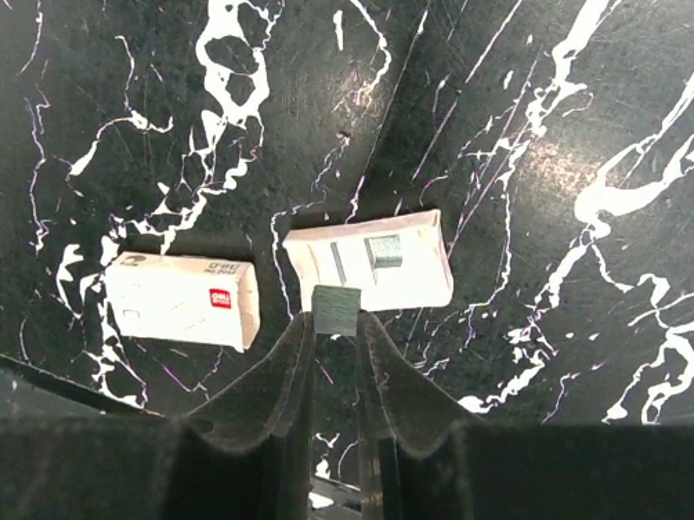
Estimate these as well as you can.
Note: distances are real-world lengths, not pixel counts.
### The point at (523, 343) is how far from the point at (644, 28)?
about 4.5 inches

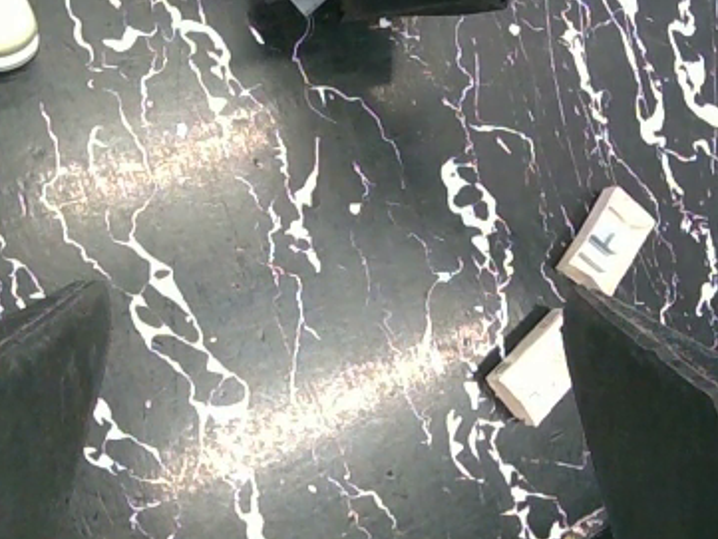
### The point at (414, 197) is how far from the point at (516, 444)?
about 5.4 inches

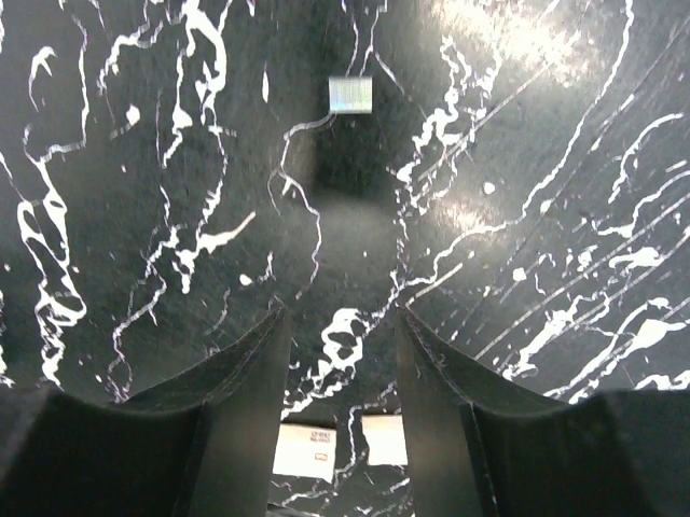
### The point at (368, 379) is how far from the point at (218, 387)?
about 7.1 inches

